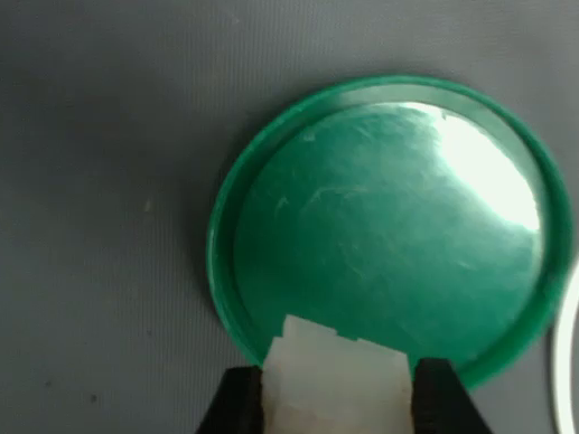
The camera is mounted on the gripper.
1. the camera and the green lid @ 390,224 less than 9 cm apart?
No.
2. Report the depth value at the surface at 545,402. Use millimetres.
Its depth is about 184 mm.
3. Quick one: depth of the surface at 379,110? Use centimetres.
About 15.6 cm.
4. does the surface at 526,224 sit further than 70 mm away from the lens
Yes.
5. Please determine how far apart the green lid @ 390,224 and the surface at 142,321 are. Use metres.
Straight line: 0.069 m.
